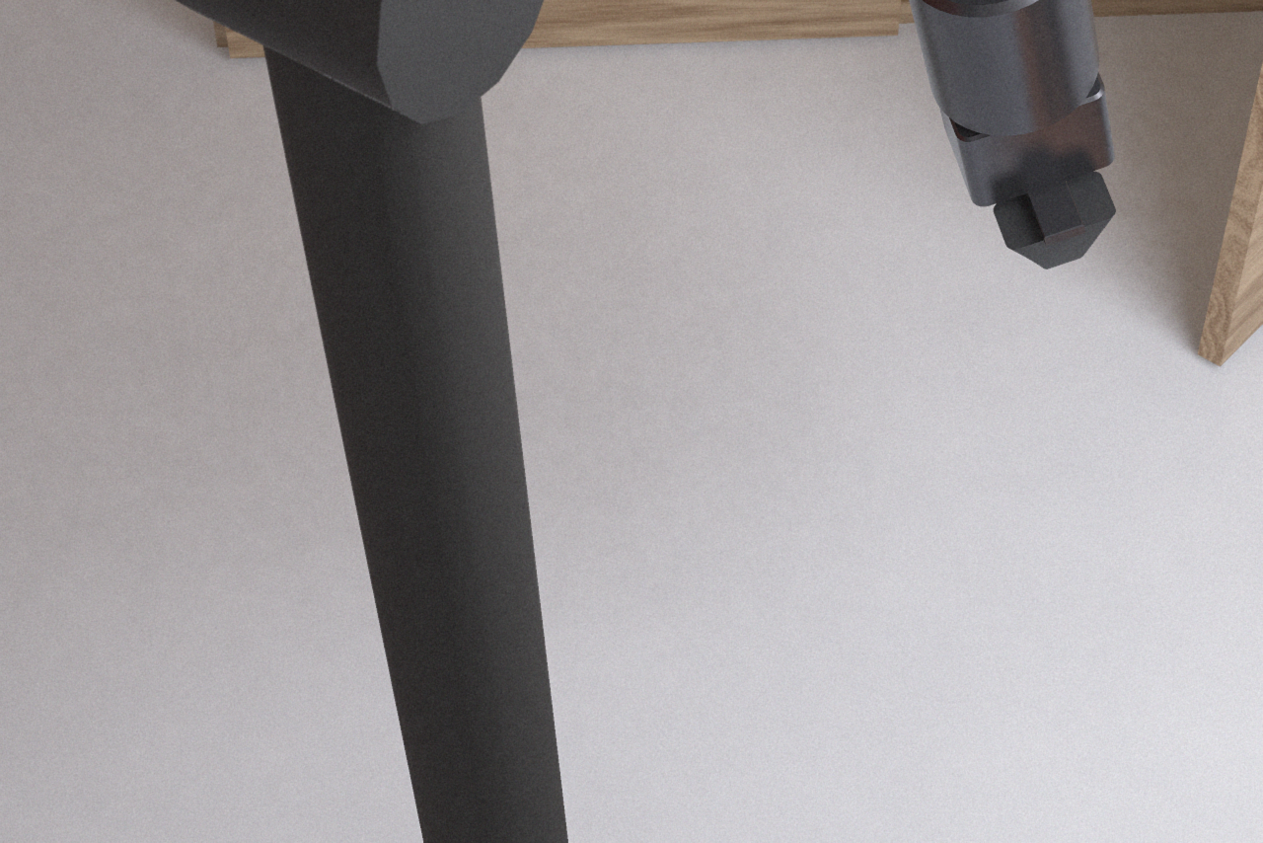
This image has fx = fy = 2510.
Q: Find the real distance, not the image one, between the spot at (x=124, y=551) and the spot at (x=686, y=499).
(1) 28 centimeters
(2) 19 centimeters
A: 1
Q: Could you estimate how far the spot at (x=247, y=447) is from the camera?
(1) 194 centimeters
(2) 292 centimeters
(3) 129 centimeters
A: 3
Q: Check the photo: how much farther is the spot at (x=686, y=499) than the spot at (x=351, y=108)?
(1) 48 centimeters
(2) 70 centimeters
A: 2
Q: Who's farther from the camera here, the spot at (x=542, y=711) or the spot at (x=424, y=265)?
(1) the spot at (x=424, y=265)
(2) the spot at (x=542, y=711)
A: 2
Q: The spot at (x=247, y=447) from the spot at (x=542, y=711), distance?
(1) 55 centimeters
(2) 12 centimeters
(3) 5 centimeters
(4) 25 centimeters
A: 1
Q: Please give distance of the spot at (x=424, y=265) from the spot at (x=546, y=582).
(1) 64 centimeters
(2) 101 centimeters
(3) 161 centimeters
(4) 40 centimeters
A: 1
Q: Work out how far the spot at (x=546, y=582) is from the camera's viewpoint.
(1) 25 centimeters
(2) 72 centimeters
(3) 123 centimeters
(4) 42 centimeters
A: 3
